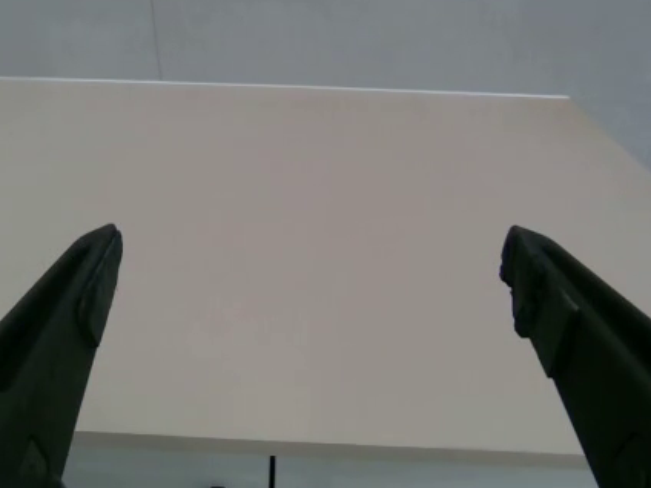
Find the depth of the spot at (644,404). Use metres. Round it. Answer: around 0.08 metres
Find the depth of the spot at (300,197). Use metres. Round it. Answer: around 0.49 metres
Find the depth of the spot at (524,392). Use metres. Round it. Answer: around 0.35 metres
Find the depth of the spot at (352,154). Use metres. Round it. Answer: around 0.56 metres
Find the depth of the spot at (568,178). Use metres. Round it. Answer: around 0.57 metres
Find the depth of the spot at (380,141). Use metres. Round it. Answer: around 0.59 metres
